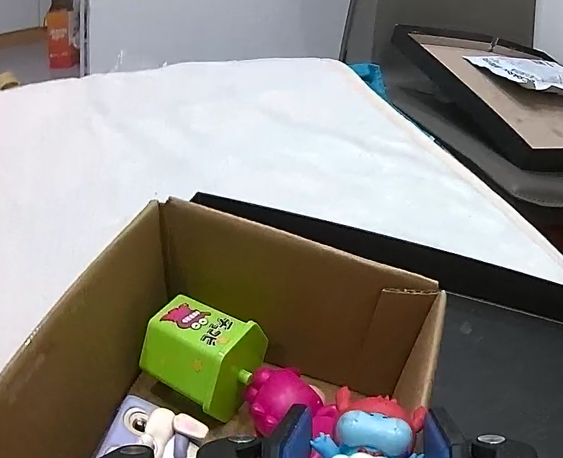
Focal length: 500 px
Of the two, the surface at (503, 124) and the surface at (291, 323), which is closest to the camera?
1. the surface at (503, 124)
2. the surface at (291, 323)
2.
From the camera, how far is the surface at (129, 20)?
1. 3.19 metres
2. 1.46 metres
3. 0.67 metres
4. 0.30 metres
2.
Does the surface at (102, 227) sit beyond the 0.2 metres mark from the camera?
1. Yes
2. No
1.
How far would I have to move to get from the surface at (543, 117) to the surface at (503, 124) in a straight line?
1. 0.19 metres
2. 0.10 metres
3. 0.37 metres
1.
